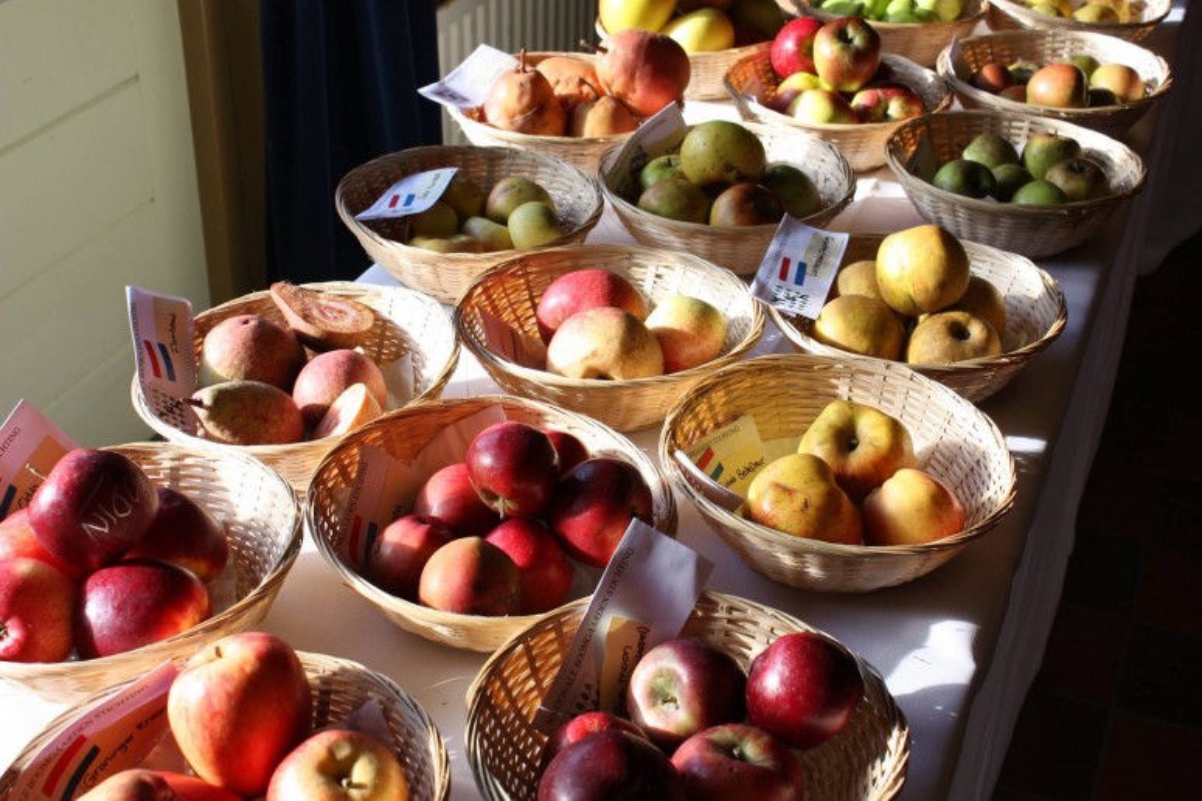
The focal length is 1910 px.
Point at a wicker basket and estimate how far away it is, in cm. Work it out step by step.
Location: (407, 449)
Edge pixels: (314, 539), (646, 455)
Size in the image = √((646 - 314)² + (539 - 455)²) = 342 px
Physical size ≈ 22.1 cm
Depth = focal length · physical size / size in the image = 1910 · 22.1 / 342 = 123.4 cm
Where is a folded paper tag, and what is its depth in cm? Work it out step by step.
Location: (625, 623)
Edge pixels: (547, 735), (679, 544)
Size in the image = √((679 - 547)² + (735 - 544)²) = 232 px
Physical size ≈ 13.3 cm
Depth = focal length · physical size / size in the image = 1910 · 13.3 / 232 = 109.5 cm
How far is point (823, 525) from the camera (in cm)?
119.9
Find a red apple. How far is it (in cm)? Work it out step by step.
Location: (156, 787)
Edge pixels: (81, 795), (241, 797)
Size in the image = √((241 - 81)² + (797 - 795)²) = 160 px
Physical size ≈ 7.8 cm
Depth = focal length · physical size / size in the image = 1910 · 7.8 / 160 = 93.1 cm
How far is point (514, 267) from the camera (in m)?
1.526
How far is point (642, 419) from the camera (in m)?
1.392
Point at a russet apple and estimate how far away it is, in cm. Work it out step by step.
Location: (239, 710)
Edge pixels: (218, 784), (263, 632)
Size in the image = √((263 - 218)² + (784 - 632)²) = 159 px
Physical size ≈ 8.2 cm
Depth = focal length · physical size / size in the image = 1910 · 8.2 / 159 = 98.5 cm
